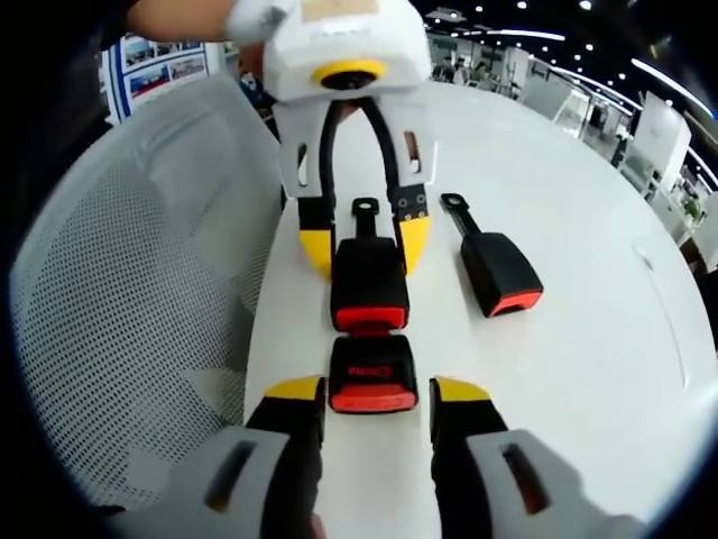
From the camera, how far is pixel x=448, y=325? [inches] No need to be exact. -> I'd estimate 6 inches.
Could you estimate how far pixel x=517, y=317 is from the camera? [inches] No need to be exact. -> 6 inches or so.
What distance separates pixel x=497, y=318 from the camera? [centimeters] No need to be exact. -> Maybe 17 centimeters.
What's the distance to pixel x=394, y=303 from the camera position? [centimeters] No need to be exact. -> I'd say 14 centimeters.
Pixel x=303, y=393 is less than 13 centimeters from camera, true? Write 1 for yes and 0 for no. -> 1
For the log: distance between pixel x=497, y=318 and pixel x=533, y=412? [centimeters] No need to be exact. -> Close to 8 centimeters.
